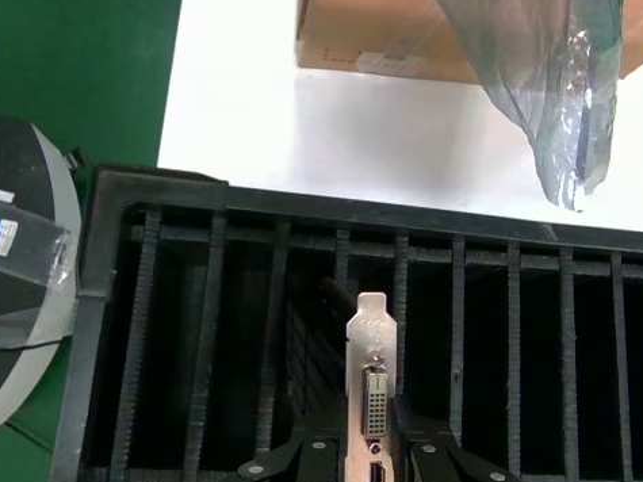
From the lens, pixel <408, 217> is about 13.1 inches away.
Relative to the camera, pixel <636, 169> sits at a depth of 20.5 inches.
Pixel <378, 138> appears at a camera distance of 19.4 inches.
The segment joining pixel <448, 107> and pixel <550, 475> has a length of 12.9 inches.
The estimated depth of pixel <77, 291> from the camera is 11.7 inches.
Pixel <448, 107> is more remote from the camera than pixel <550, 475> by 6.8 inches.
